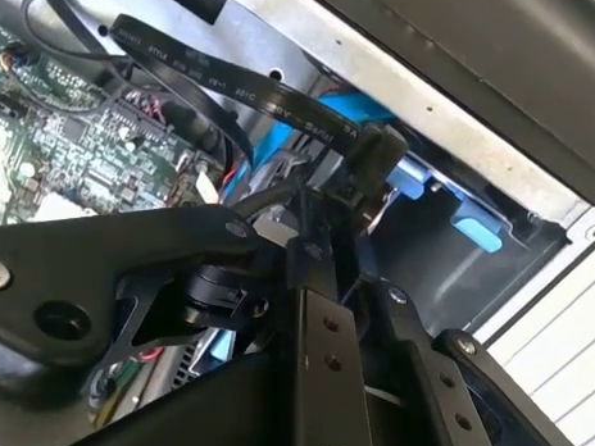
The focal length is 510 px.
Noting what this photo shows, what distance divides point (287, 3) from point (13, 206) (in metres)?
0.266

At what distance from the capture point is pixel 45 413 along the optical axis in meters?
0.069

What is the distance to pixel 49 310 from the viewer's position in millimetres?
73

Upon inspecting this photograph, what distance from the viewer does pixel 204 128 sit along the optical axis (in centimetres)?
29.7

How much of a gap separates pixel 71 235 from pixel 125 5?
0.133 metres

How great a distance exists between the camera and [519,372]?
37.2 centimetres

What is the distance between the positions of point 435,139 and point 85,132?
0.744ft

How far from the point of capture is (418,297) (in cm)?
21.0

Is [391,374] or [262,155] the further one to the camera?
[262,155]

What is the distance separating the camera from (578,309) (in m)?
0.346

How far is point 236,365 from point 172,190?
234mm

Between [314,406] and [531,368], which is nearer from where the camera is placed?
[314,406]

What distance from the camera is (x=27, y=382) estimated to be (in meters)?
0.068

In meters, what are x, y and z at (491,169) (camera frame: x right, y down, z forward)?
(0.052, -0.014, 0.136)

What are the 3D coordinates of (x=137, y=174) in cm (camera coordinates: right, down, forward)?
(-9.4, -2.8, 30.3)

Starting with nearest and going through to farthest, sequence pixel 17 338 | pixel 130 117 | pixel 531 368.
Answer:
pixel 17 338
pixel 130 117
pixel 531 368

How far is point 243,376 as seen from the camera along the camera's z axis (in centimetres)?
8.3
